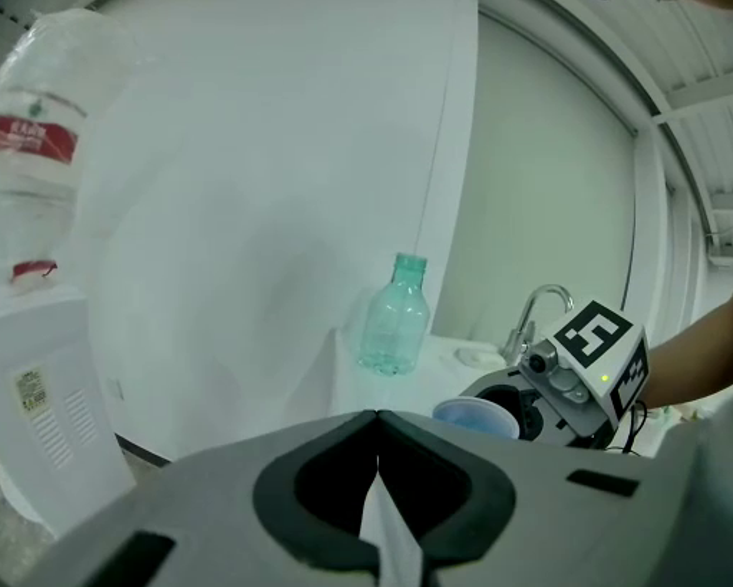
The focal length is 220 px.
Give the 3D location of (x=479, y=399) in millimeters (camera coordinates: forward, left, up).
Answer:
(168, -102, -96)

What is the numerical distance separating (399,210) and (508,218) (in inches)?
18.85

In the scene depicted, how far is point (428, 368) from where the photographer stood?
487mm

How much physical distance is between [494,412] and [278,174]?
62.2 centimetres

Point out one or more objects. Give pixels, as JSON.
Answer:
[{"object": "water cooler", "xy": [32, 385]}]

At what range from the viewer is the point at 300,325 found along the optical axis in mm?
545

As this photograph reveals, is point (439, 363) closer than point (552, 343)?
No

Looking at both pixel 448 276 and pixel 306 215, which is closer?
pixel 306 215

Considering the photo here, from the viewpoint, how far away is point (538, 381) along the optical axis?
0.502 feet

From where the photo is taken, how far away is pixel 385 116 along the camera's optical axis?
1.617ft

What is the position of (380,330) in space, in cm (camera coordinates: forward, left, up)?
(40.4, -2.7, -7.1)

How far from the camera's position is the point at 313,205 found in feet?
1.68

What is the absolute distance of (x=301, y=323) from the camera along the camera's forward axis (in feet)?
1.79

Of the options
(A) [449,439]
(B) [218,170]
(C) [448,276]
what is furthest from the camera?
(C) [448,276]

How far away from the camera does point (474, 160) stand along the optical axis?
663mm

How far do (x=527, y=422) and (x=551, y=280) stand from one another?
916mm

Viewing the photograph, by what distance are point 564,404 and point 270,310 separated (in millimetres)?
580

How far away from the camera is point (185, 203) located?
1.563 feet
